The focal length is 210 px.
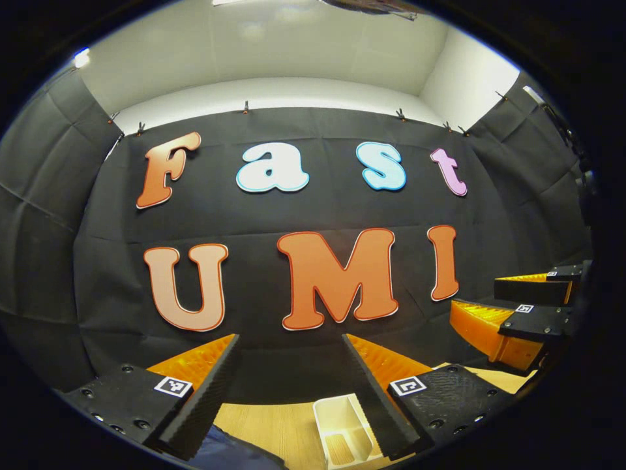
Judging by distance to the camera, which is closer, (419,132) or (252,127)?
(252,127)

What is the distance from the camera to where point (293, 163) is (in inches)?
26.00

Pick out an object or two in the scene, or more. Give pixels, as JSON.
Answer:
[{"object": "dark blue schoolbag", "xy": [233, 454]}, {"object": "light wooden tabletop", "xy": [497, 375]}, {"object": "white bookshelf", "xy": [343, 430]}, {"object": "wooden table", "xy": [272, 425]}]

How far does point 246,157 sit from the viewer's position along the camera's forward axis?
2.136ft

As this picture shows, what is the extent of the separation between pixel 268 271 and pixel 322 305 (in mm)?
185

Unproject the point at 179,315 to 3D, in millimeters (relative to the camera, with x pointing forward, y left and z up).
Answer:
(505, 407, -287)

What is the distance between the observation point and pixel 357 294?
1.831 feet

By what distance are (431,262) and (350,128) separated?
66.3cm

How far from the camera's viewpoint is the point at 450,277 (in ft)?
2.004

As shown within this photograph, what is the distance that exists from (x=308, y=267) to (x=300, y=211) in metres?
0.188

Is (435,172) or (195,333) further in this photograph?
(435,172)

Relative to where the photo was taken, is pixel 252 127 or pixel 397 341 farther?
pixel 252 127

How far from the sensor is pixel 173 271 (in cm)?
52.8

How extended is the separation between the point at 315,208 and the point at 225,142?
0.461m

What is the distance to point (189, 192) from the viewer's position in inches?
23.33

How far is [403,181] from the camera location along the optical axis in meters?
0.691

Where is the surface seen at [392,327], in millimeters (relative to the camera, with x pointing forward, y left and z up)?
(559, -255, -321)

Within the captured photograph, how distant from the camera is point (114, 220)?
0.521 meters
